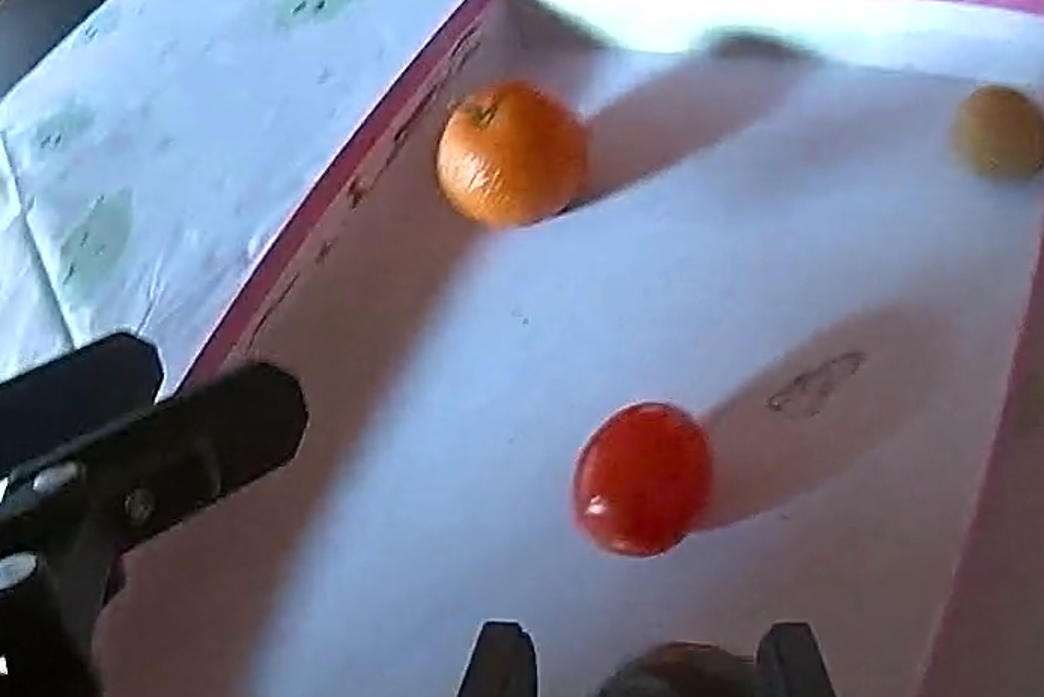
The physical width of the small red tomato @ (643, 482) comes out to 2.6 cm.
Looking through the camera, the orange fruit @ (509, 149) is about 22.0 cm away.
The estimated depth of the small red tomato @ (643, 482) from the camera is 17.2 cm.
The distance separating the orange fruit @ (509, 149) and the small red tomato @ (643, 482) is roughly 9.6 cm.
